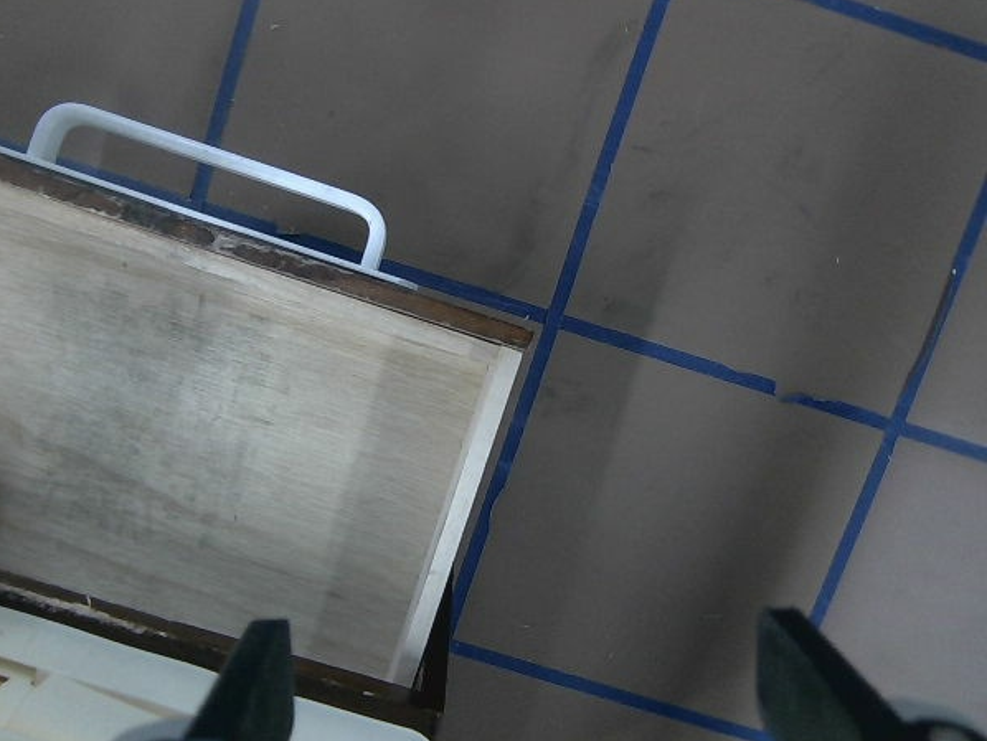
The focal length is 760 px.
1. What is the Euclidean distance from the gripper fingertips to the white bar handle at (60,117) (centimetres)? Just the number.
31.8
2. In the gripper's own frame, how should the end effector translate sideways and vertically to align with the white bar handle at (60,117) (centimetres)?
left: 19.7, up: 14.6
